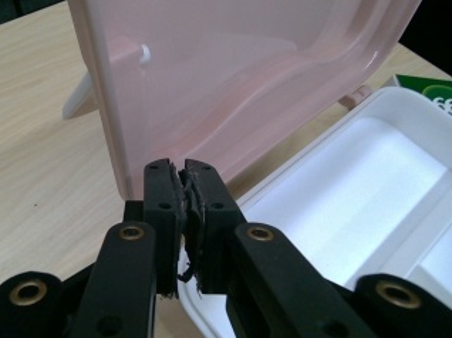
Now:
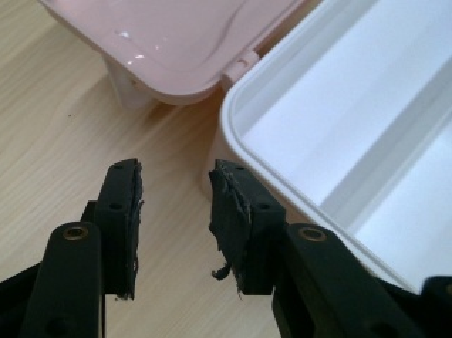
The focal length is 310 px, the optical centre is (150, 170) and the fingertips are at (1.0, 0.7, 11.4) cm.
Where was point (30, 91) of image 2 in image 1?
[1, 172]
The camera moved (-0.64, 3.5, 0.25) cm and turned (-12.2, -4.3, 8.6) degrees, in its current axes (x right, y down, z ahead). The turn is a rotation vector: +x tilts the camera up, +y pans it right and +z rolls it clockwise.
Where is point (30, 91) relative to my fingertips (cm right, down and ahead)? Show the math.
In image 1: (1, 172)
Lens distortion: small
With the camera's turn undone = (1, 172) rotated by (12.2, 4.3, -8.6) degrees = (24, 127)
Parallax in y = 127 − 91 = 36 px
Pixels from centre = 127 − 170 = -43 px
Depth = (focal length × move down − pixels from centre × move ahead) ÷ parallax = (310 × 3.5 − (-43) × 0.25) ÷ 36 = (1085 − (-10.75)) ÷ 36 = 1095.75 ÷ 36 = 30.4 cm
Right of the camera = (x − centre x) × depth ÷ focal length = (30 − 150) × 30.4 ÷ 310 = -11.8 cm
Down from the camera = (y − centre y) × depth ÷ focal length = (91 − 170) × 30.4 ÷ 310 = -7.7 cm
From the fingertips = (right, down, depth) − fingertips = (-11.8, -7.7, 30.4) − (1.0, 0.7, 11.4) = (-12.8, -8.4, 19.0) cm
Would the fingertips close on that exact spot? no
